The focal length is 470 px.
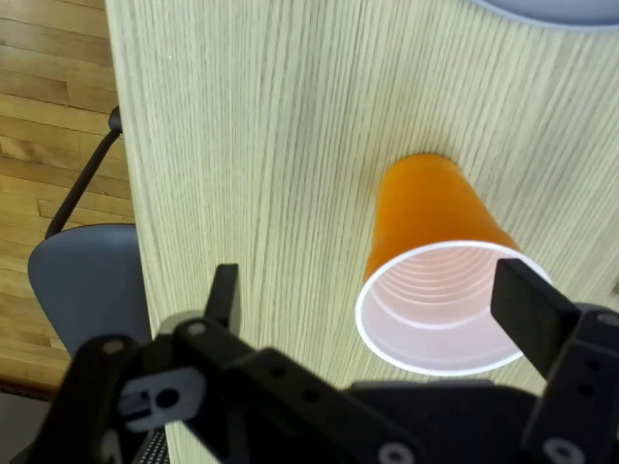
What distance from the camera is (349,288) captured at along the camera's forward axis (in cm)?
38.3

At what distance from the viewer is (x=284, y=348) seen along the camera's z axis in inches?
16.96

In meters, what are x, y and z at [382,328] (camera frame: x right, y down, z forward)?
(0.038, 0.051, 0.253)

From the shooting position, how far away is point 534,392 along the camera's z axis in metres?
0.436

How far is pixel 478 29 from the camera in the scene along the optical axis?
0.886 feet

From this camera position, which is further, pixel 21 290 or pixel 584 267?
pixel 21 290

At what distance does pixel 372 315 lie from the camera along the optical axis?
249 mm

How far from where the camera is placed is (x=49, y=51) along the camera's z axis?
1.031 meters

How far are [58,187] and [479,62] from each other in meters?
1.237

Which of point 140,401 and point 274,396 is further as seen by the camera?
point 140,401

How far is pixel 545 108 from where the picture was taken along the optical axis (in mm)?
292

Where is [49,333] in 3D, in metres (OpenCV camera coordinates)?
(-0.907, 0.355, 1.591)

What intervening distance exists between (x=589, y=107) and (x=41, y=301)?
0.828 meters

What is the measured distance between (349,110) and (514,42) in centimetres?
9.7

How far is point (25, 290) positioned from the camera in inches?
58.33

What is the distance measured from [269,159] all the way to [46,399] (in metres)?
1.857

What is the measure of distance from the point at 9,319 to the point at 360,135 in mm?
1685

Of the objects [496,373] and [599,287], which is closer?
[599,287]

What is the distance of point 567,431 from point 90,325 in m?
0.872

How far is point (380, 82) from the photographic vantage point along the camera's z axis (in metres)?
0.290

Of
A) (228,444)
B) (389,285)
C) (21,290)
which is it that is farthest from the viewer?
(21,290)

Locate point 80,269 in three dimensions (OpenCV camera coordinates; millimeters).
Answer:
(-371, 61, 742)

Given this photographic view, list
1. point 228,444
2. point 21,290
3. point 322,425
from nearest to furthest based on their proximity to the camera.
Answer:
1. point 322,425
2. point 228,444
3. point 21,290
